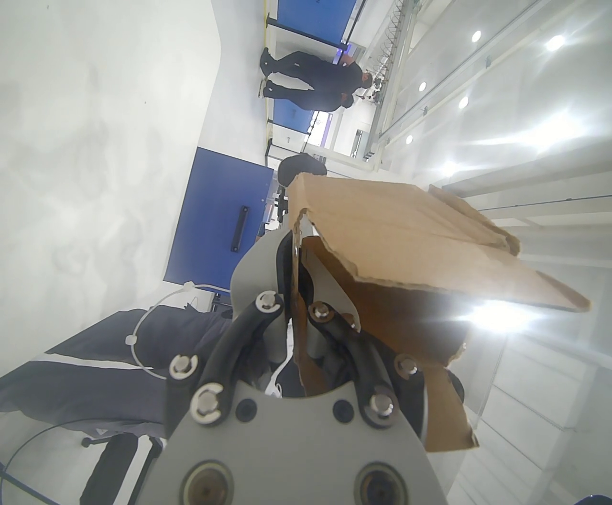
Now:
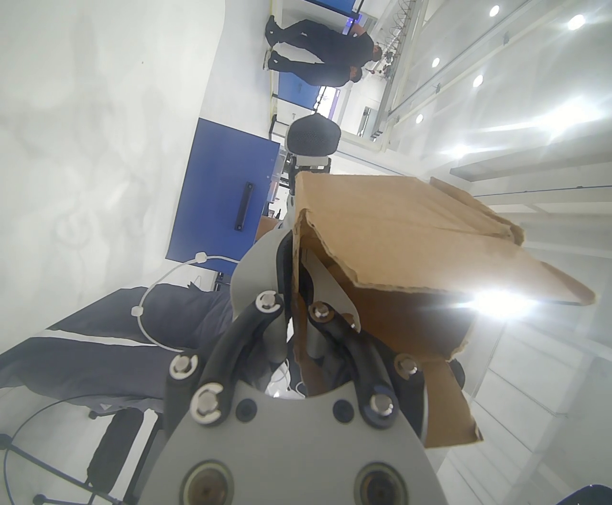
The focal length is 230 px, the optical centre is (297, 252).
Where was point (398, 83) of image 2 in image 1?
[388, 107]
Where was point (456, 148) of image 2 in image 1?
[446, 165]
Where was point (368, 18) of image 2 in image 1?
[357, 48]
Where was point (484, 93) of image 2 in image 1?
[470, 113]
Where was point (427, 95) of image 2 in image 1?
[416, 117]
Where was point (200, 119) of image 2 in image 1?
[198, 148]
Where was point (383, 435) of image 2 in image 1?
on the gripper
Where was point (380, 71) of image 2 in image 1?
[370, 96]
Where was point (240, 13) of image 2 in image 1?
[236, 46]
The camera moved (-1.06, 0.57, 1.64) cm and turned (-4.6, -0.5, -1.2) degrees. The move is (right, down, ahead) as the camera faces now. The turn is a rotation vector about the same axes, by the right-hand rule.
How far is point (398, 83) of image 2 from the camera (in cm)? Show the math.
Same point in image 1: (388, 107)
Lens distortion: too large to triangulate
Depth ≈ 555.9 cm
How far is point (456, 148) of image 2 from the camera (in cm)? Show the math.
Same point in image 1: (446, 165)
Lens distortion: too large to triangulate
Depth ≈ 504.3 cm
